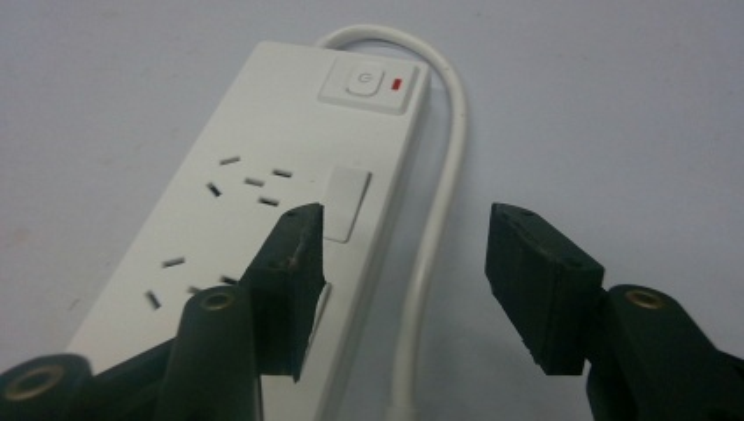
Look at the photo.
(1) Vertically in the frame, which direction is the white push switch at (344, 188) from the main power button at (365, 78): down or up? Format: JSON
Solution: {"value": "down"}
(2) Compared to the power strip, which way vertically is the main power button in the image, down or up? Format: JSON
Solution: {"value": "up"}
(3) Is the white push switch narrow enough for a 2.5 cm grip? Format: JSON
Solution: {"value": true}
(4) Can you confirm whether the main power button is narrower than 3 cm? Format: JSON
Solution: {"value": true}
